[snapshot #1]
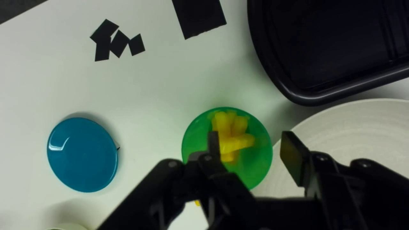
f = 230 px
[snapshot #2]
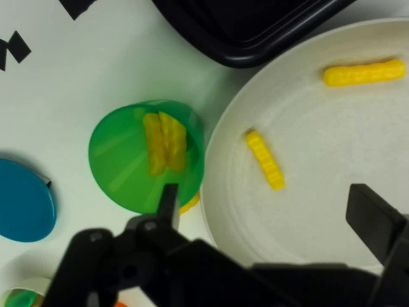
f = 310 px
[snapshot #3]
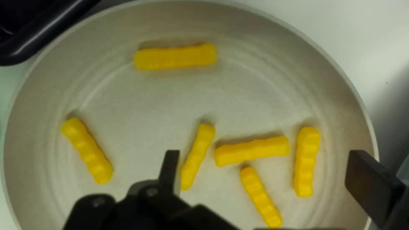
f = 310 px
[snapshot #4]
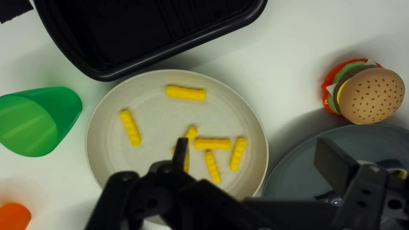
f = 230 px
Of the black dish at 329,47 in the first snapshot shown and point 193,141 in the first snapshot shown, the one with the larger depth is the black dish at 329,47 in the first snapshot shown.
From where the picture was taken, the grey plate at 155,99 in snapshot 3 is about 8.8 inches away.
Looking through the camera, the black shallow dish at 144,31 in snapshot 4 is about 11.5 inches away.
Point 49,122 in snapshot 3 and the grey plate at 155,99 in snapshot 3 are 3.1 inches apart.
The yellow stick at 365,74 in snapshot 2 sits 8.9 inches from the camera.
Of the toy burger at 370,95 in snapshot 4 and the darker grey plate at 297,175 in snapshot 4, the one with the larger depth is the darker grey plate.
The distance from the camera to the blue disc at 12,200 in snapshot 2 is 12.7 inches.
